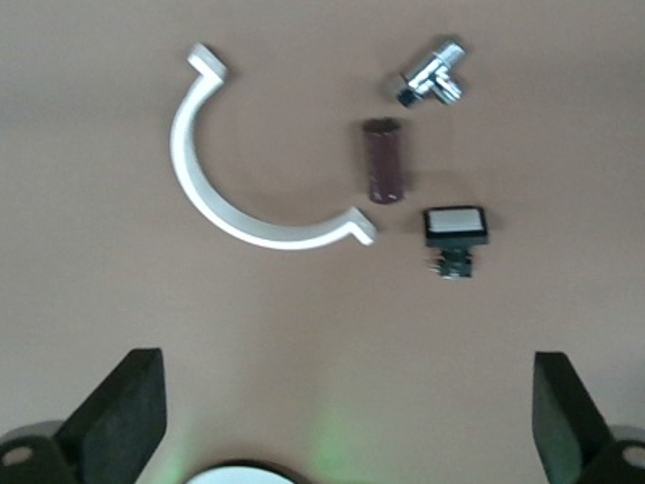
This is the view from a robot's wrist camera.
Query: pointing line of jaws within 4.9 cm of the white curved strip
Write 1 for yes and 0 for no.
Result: 0
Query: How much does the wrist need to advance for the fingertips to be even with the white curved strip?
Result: Approximately 34.1 cm
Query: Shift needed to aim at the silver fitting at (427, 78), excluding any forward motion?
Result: Right by 3.8 cm, up by 8.7 cm
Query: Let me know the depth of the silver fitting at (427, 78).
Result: Approximately 44.7 cm
